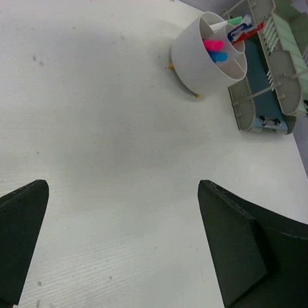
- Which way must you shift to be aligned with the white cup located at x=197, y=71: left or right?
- Right.
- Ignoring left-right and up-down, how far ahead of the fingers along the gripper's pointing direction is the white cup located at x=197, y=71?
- 0.340 m.
